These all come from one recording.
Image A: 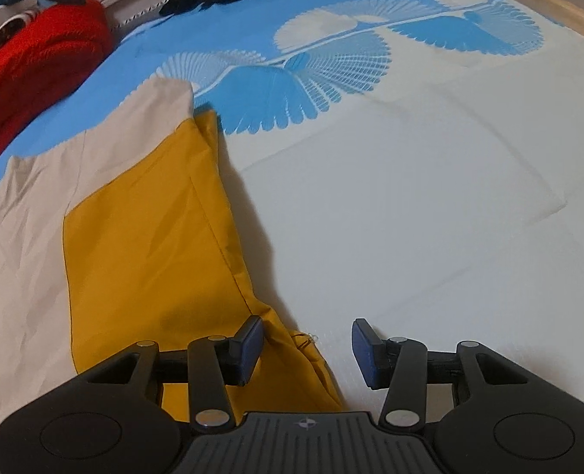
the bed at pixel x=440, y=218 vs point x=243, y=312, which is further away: The bed at pixel x=440, y=218.
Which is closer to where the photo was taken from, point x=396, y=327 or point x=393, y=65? Point x=396, y=327.
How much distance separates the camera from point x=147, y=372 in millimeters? 71mm.
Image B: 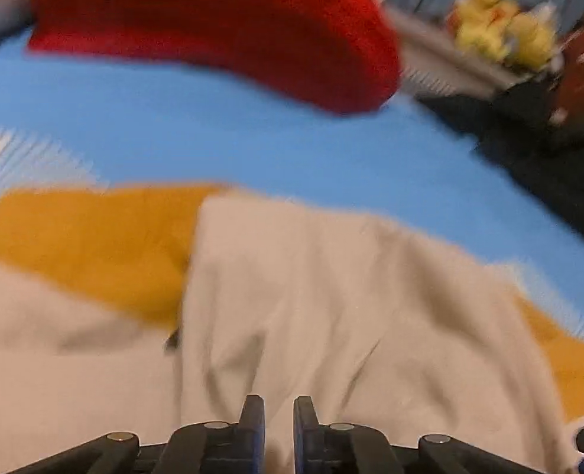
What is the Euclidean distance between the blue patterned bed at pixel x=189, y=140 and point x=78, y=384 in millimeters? 328mm.
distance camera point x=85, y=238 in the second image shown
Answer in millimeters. 267mm.
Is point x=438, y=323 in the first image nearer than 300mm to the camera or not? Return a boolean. True
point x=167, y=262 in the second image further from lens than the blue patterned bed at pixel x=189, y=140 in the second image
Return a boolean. False
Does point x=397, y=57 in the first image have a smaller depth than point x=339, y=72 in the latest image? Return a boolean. True
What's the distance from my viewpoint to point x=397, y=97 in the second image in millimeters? 898mm.
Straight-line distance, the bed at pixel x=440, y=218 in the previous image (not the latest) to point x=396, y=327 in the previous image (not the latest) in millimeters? 80mm.
